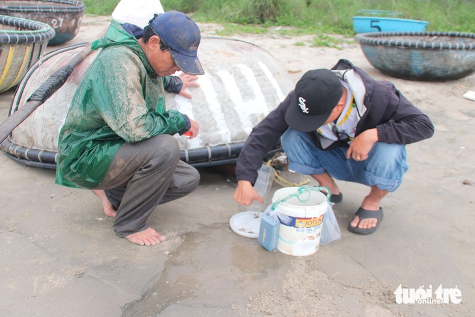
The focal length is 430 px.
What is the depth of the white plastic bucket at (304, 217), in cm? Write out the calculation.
Endpoints: (296, 187), (296, 256)
Actual size ≈ 34.7 cm
Apparent size = 256 − 187 = 69 px
Depth = focal length × actual size ÷ apparent size = 430 × 34.7 ÷ 69 = 216.2 cm
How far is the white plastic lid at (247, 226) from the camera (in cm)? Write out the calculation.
Endpoints: (229, 224), (260, 224)
Actual size ≈ 18.1 cm
Apparent size = 260 − 229 = 31 px
Depth = focal length × actual size ÷ apparent size = 430 × 18.1 ÷ 31 = 251.1 cm
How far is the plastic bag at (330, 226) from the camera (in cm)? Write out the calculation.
Endpoints: (331, 202), (326, 245)
Actual size ≈ 23.1 cm
Apparent size = √((331 − 326)² + (245 − 202)²) = 43 px
Depth = focal length × actual size ÷ apparent size = 430 × 23.1 ÷ 43 = 231.0 cm
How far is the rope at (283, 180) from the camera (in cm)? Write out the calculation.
Endpoints: (266, 162), (307, 184)
Actual size ≈ 33.6 cm
Apparent size = √((307 − 266)² + (184 − 162)²) = 47 px
Depth = focal length × actual size ÷ apparent size = 430 × 33.6 ÷ 47 = 307.4 cm
